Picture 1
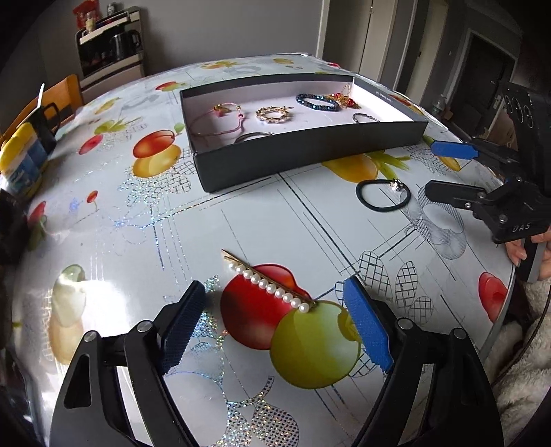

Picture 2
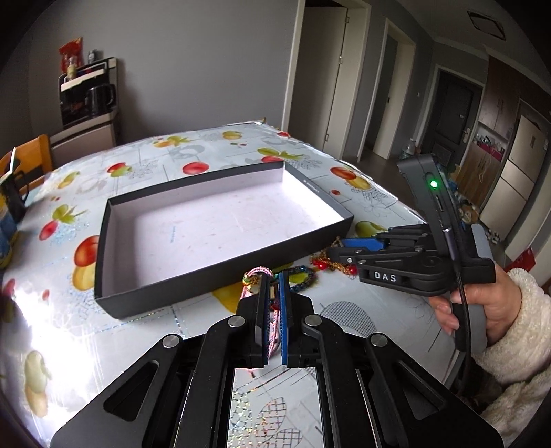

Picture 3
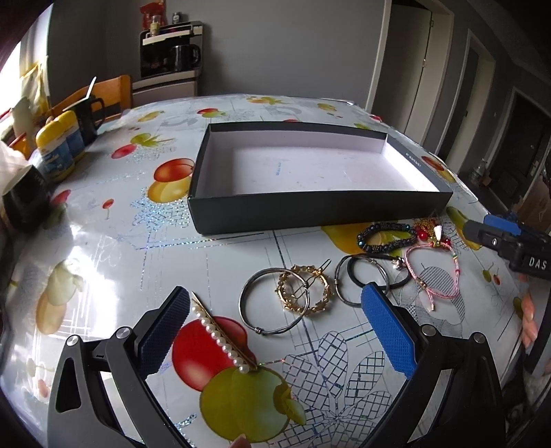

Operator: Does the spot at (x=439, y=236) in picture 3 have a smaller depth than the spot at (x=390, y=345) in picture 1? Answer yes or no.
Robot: no
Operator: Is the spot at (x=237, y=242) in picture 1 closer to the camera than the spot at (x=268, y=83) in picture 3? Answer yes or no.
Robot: yes
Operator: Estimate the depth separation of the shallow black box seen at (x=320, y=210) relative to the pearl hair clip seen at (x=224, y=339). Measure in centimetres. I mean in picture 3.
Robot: 6.2 cm
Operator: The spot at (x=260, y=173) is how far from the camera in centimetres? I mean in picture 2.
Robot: 34.4 cm
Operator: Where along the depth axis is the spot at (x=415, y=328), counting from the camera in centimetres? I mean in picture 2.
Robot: 17.8 cm
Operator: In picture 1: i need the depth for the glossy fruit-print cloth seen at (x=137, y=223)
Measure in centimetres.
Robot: 14.6 cm
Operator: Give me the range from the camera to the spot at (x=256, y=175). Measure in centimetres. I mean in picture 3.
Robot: 23.8 cm
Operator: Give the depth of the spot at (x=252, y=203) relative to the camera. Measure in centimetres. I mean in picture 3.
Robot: 15.8 cm
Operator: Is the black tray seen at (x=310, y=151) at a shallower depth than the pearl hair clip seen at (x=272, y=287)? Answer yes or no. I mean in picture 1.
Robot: no
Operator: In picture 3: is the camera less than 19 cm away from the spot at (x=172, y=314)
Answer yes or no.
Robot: yes
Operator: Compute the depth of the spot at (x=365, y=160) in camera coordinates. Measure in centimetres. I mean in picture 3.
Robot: 29.8 cm
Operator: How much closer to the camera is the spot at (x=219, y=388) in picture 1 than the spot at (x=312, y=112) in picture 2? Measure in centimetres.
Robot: 198.8 cm
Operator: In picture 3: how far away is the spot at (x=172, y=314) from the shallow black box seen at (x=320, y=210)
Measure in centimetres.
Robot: 13.7 cm
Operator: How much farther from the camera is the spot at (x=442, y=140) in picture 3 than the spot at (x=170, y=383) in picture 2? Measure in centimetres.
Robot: 173.4 cm
